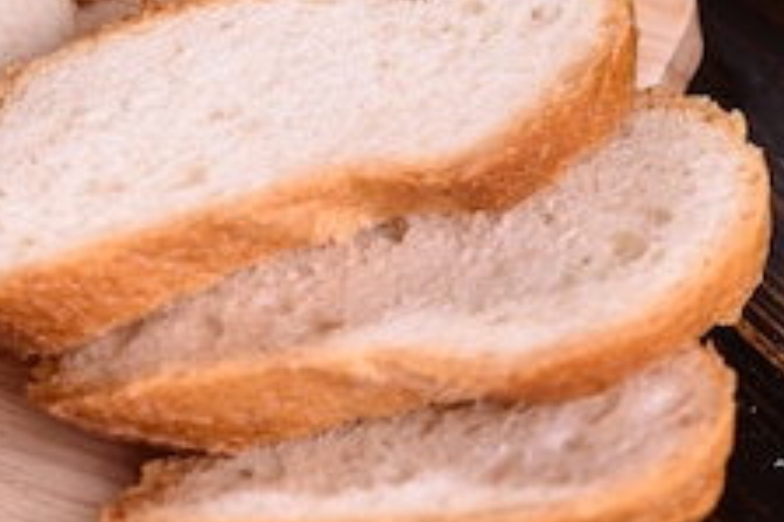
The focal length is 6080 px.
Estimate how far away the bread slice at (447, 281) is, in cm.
79.6
